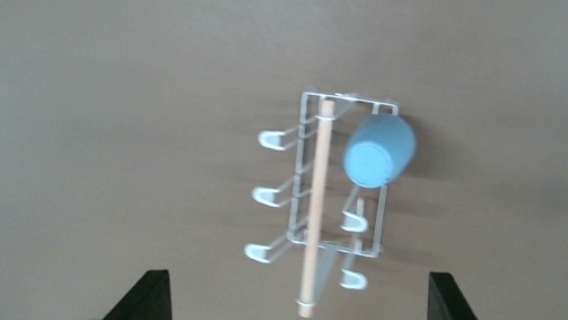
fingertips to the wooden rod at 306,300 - 35.4 centimetres
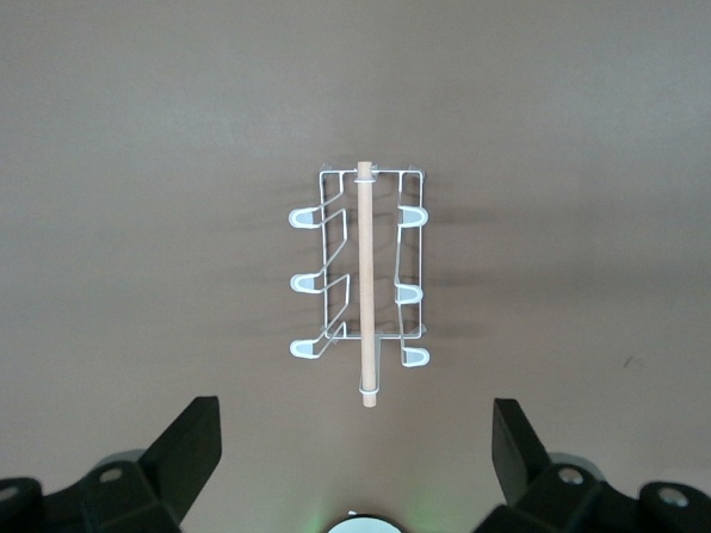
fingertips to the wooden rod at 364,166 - 30.0 centimetres
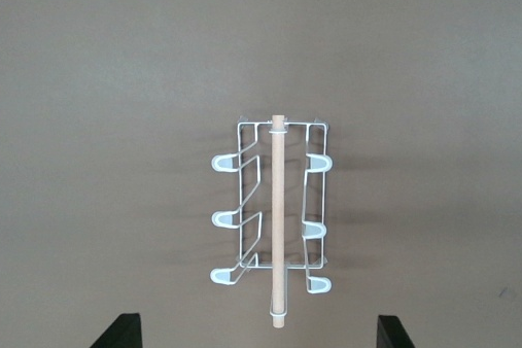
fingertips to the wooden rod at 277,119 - 29.7 centimetres
